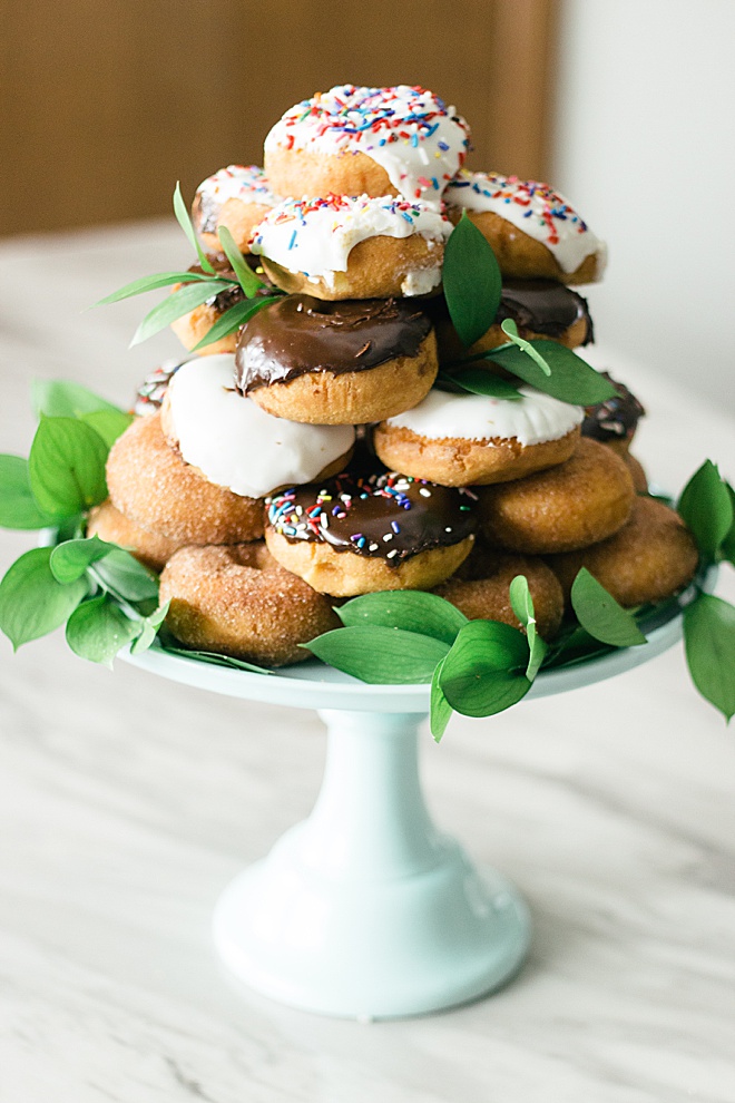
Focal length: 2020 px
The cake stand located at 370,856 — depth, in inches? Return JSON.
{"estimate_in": 35.3}
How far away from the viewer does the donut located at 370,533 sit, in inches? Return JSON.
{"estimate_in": 29.2}
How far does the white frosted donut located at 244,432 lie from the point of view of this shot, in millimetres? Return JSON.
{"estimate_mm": 757}
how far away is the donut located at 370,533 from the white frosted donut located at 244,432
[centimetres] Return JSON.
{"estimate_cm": 6.2}
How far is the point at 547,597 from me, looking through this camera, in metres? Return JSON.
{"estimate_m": 0.773}
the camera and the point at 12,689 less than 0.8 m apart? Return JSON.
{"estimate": false}
